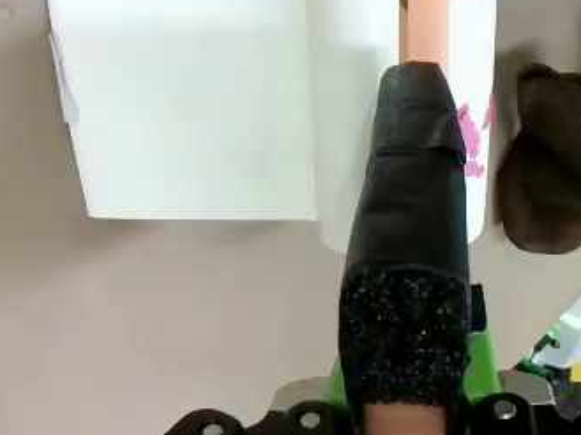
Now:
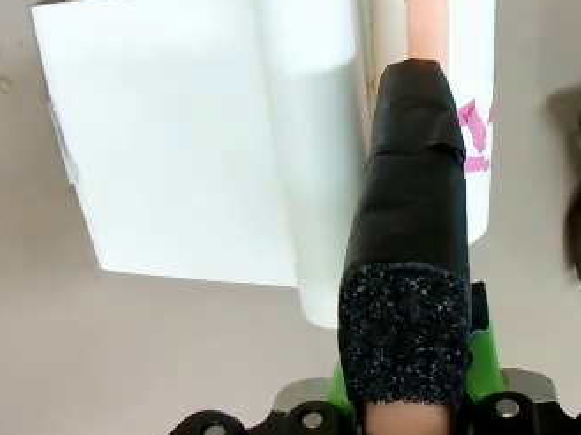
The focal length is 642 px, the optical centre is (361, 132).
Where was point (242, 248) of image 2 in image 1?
[257, 180]
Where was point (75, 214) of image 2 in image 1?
[67, 157]
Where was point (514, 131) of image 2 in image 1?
hidden
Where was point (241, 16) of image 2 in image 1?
out of view
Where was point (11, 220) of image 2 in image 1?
[1, 162]
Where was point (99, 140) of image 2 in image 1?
[107, 73]
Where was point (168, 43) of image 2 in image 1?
out of view
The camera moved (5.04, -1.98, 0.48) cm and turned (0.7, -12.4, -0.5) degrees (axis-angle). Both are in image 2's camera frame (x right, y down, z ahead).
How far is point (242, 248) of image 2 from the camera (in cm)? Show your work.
In image 1: (257, 180)
Lens distortion: small
With the camera's turn undone = (257, 180) rotated by (-0.7, 12.4, 0.5) degrees = (396, 187)
Parallax in x = 396 - 242 = 154 px
Pixels from centre = 396 - 361 = 35 px
Depth = (focal length * move right - pixels from centre * move ahead) / parallax = (642 * 5.04 - 35 * 0.48) / 154 = (3235.68 - 16.8) / 154 = 3218.88 / 154 = 20.9 cm
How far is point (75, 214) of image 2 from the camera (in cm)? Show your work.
In image 1: (67, 157)
Lens distortion: too large to triangulate
Depth by eye ~ 22.1 cm
